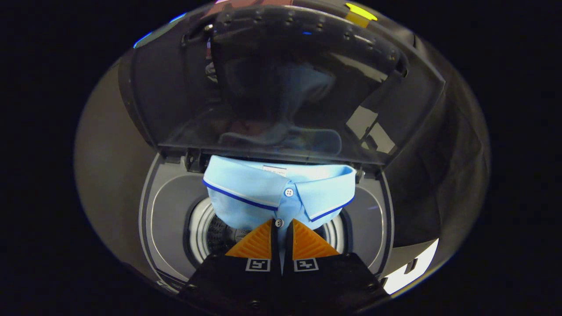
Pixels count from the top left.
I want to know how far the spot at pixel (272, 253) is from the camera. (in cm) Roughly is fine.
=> approximately 8 cm
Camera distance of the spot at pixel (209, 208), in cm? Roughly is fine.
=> approximately 21 cm
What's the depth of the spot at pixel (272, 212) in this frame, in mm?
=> approximately 144 mm
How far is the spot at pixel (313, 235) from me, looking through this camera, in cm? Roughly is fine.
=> approximately 11 cm
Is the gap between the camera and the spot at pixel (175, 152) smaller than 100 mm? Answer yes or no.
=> no
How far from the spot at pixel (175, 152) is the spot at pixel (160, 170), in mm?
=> approximately 42 mm
